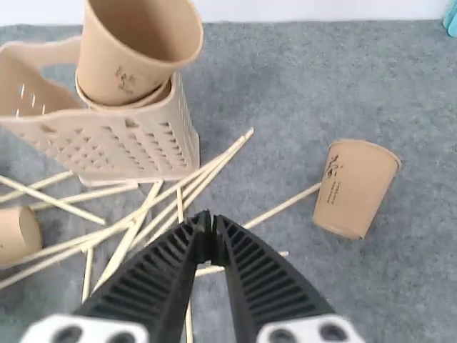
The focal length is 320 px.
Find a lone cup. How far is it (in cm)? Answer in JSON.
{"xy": [353, 187], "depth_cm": 31.7}
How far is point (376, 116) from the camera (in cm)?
42.0
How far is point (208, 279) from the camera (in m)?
0.340
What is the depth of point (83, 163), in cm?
32.8
